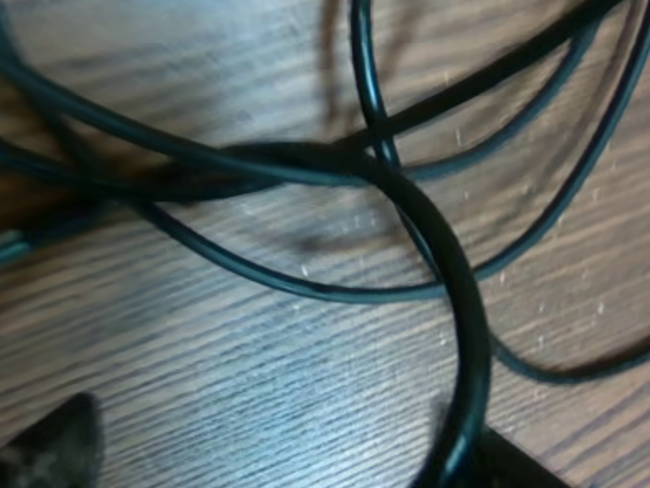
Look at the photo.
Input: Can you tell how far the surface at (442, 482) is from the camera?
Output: 3.3 inches.
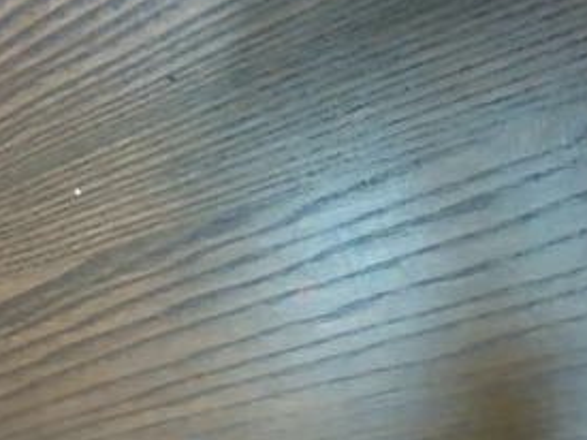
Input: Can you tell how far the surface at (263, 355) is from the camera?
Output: 9.1 inches.
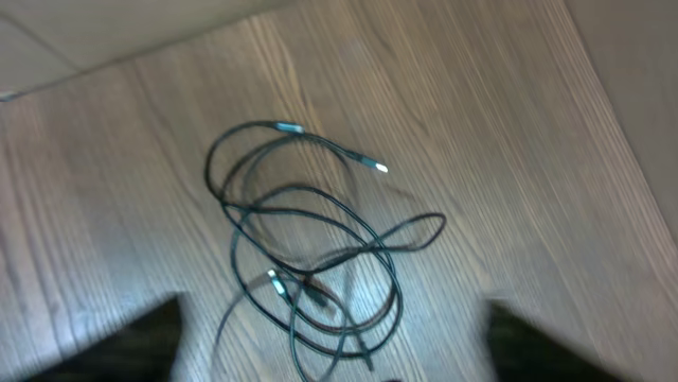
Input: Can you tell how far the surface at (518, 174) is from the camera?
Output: 17.3 inches.
